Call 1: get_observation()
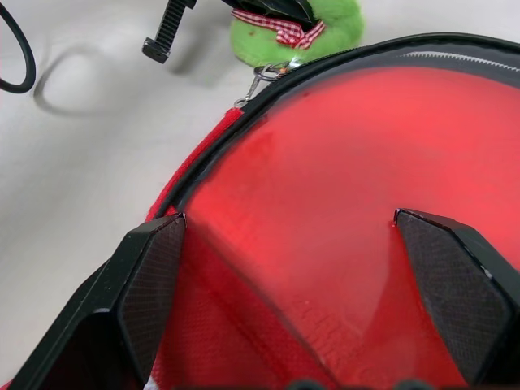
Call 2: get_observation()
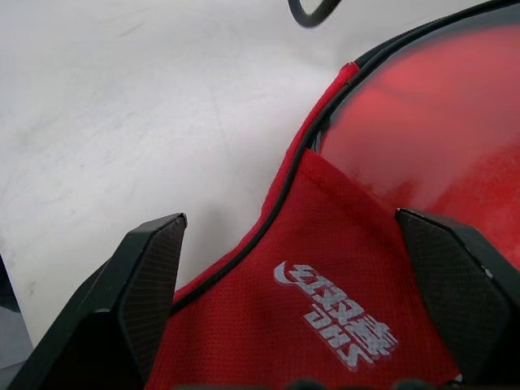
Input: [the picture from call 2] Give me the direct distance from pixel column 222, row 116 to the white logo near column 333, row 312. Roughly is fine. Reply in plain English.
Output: The distance from pixel column 222, row 116 to the white logo near column 333, row 312 is 10 centimetres.
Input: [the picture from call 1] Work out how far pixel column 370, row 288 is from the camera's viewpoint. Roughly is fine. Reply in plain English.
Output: The range from the camera to pixel column 370, row 288 is 9 centimetres.
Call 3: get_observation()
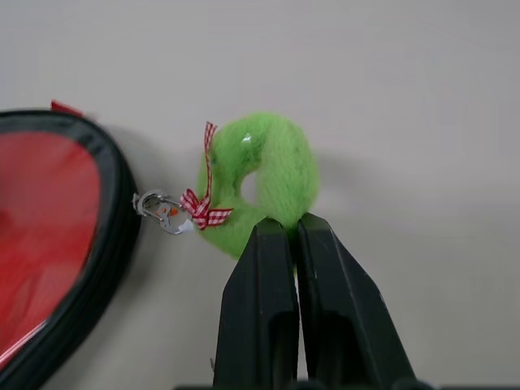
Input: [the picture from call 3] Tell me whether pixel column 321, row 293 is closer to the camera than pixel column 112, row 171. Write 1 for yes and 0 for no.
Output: 1
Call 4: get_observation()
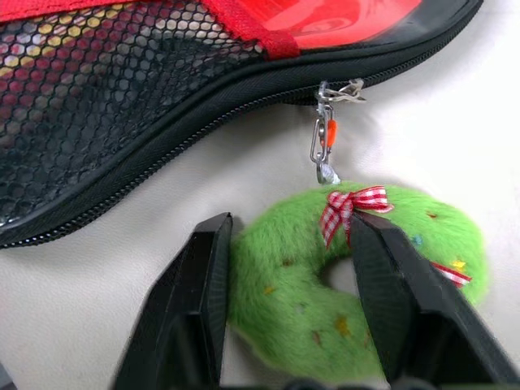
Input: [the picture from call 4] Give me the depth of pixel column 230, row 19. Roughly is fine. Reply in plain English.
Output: The distance between the lens and pixel column 230, row 19 is 10 centimetres.
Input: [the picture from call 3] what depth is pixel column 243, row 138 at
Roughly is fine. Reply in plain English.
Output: Pixel column 243, row 138 sits 12 centimetres from the camera.
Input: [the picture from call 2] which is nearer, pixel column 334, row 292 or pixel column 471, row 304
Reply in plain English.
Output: Of pixel column 334, row 292 and pixel column 471, row 304, the shallower in depth is pixel column 471, row 304.
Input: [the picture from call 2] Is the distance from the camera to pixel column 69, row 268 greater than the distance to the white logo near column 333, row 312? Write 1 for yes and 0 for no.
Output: 1
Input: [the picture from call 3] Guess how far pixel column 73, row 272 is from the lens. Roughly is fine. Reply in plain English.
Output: The distance between the camera and pixel column 73, row 272 comes out to 16 centimetres.
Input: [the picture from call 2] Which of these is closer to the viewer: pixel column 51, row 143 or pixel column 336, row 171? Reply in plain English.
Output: In the comparison between pixel column 51, row 143 and pixel column 336, row 171, the closer to the camera is pixel column 336, row 171.
